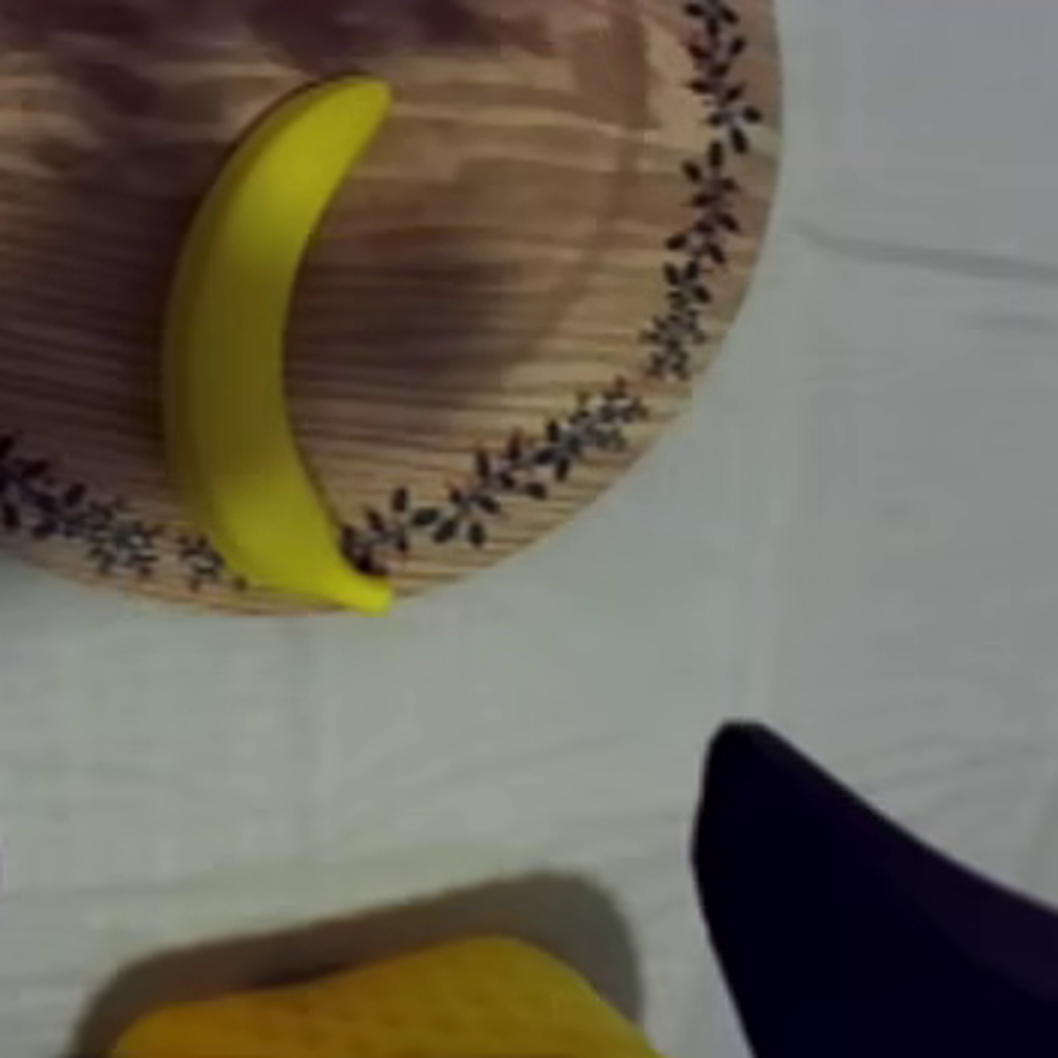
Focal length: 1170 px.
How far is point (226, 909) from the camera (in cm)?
37.1
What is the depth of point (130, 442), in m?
0.31
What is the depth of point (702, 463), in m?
0.37
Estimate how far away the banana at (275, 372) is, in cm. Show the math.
Actual size ≈ 12.5 cm
Opposite edges: (274, 109), (277, 589)
Apparent size = √((277 - 274)² + (589 - 109)²) = 480 px
Distance from the camera = focal length × actual size / apparent size = 1170 × 12.5 / 480 = 30.5 cm
